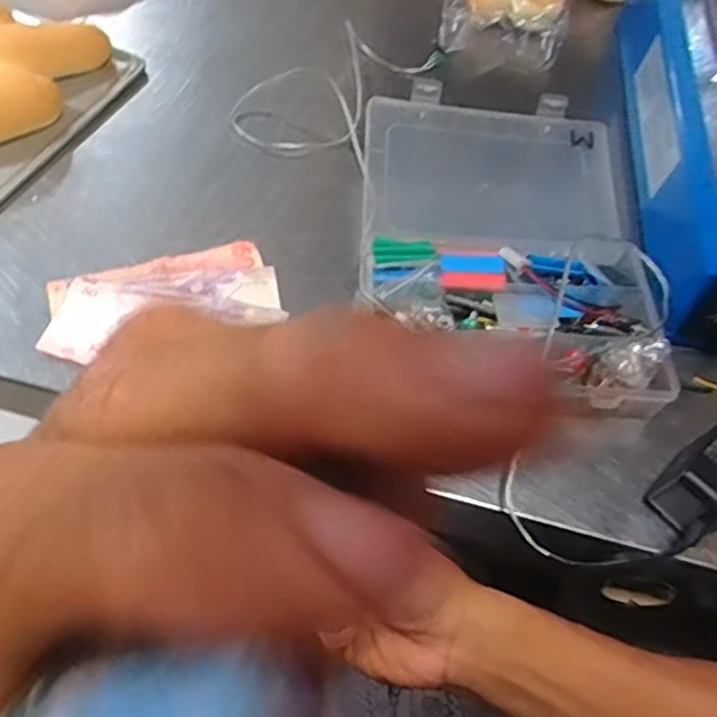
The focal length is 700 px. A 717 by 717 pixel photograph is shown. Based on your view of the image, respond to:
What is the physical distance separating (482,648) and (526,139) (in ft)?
1.351

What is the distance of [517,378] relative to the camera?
0.478 m

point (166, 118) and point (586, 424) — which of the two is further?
point (166, 118)

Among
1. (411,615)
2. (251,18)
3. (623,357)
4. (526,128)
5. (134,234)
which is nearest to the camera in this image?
(411,615)

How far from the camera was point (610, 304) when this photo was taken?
1.705ft

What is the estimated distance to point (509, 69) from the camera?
0.709m

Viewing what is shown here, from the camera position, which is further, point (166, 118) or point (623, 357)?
point (166, 118)

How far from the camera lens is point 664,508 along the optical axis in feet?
1.479

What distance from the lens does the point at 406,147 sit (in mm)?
571

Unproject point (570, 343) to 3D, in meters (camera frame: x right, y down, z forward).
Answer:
(0.138, -0.009, 0.485)

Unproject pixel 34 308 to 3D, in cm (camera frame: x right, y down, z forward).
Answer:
(-23.2, -3.6, 48.1)

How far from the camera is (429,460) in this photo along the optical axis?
18.00 inches

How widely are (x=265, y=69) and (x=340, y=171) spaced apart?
137 millimetres

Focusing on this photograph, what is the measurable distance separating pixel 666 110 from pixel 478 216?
0.190 meters

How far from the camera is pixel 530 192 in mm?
581

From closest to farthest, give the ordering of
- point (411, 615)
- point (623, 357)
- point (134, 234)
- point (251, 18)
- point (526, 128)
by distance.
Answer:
point (411, 615) → point (623, 357) → point (134, 234) → point (526, 128) → point (251, 18)

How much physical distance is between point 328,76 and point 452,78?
0.139 m

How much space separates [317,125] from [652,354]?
0.331 m

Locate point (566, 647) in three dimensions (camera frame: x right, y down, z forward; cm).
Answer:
(10.5, 14.7, 36.4)

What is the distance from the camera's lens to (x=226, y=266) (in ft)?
1.711

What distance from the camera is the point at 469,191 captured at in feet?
1.874

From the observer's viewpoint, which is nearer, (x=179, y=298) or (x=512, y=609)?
(x=512, y=609)

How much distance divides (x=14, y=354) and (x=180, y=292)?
0.403 ft
